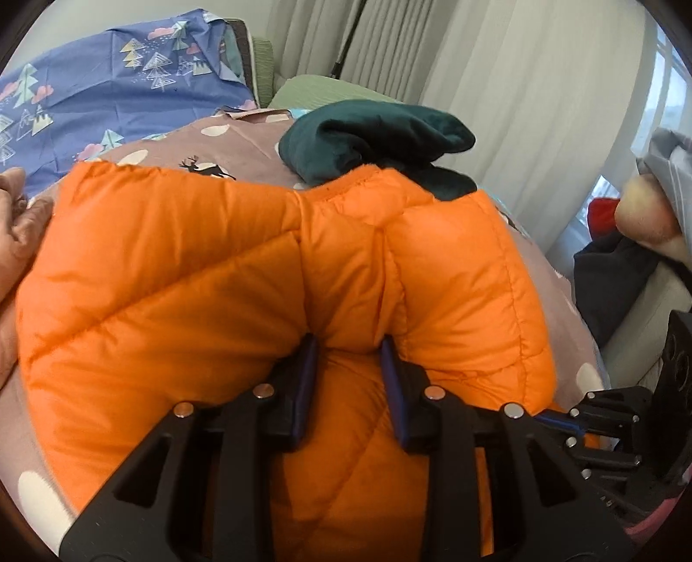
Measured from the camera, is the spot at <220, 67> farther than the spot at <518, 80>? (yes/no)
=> yes
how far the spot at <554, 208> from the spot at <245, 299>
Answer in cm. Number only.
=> 95.6
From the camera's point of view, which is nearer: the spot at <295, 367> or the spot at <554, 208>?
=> spot at <295, 367>
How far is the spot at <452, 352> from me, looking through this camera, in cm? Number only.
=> 11.0
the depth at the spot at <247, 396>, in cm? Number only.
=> 7.3
